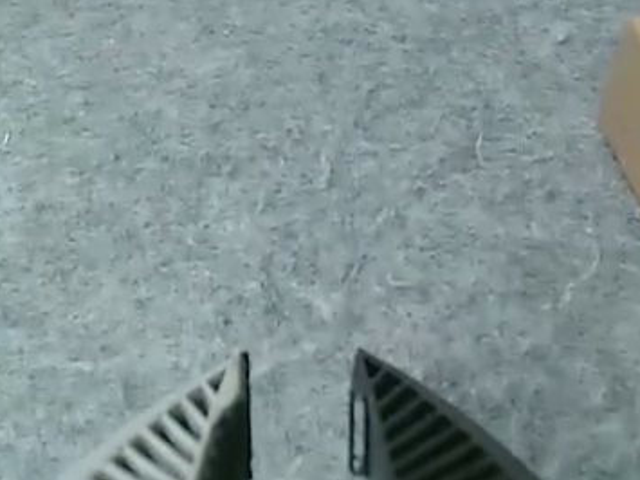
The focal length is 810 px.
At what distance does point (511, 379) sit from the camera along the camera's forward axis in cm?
23.8

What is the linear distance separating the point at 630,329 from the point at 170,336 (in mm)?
140

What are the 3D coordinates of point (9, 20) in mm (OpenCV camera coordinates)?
(-126, -89, 335)

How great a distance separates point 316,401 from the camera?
0.232 metres

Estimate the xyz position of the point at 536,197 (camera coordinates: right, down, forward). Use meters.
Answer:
(0.074, -0.014, 0.275)

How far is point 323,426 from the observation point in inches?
8.95

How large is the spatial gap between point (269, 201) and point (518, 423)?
107 millimetres

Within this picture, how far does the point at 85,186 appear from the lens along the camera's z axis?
0.929ft

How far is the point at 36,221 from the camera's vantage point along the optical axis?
0.912ft

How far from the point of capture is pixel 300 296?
25.5cm

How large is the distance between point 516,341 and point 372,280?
0.048 m

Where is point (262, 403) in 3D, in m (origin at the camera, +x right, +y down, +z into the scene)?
(-0.017, 0.047, 0.233)

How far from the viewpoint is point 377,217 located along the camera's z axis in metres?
0.270

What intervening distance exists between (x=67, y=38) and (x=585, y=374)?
231mm

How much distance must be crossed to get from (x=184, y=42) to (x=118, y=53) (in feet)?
0.085

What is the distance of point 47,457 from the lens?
23.1 centimetres

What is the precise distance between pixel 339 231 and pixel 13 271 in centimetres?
10.7

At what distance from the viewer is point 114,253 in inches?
10.48
